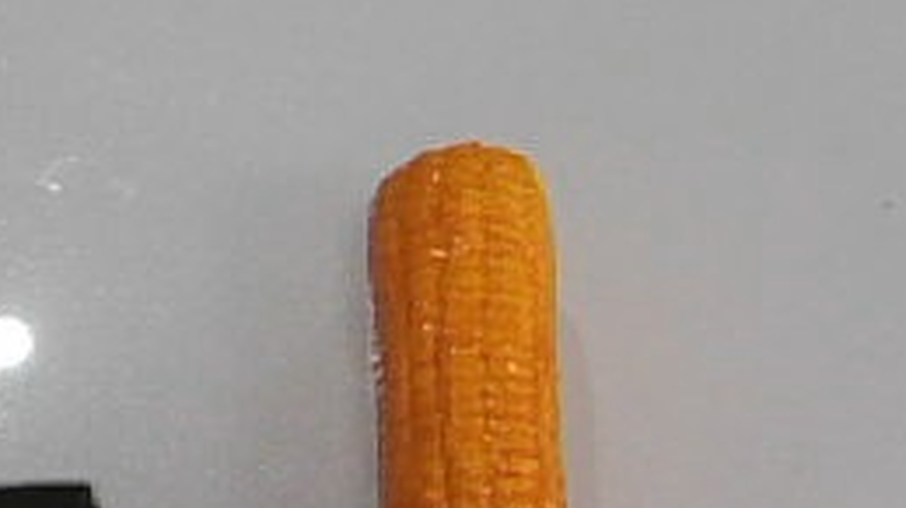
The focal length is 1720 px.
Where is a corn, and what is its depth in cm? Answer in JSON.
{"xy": [456, 232], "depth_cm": 38.7}
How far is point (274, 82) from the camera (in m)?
0.465
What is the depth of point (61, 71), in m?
0.462
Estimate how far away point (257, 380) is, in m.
0.411
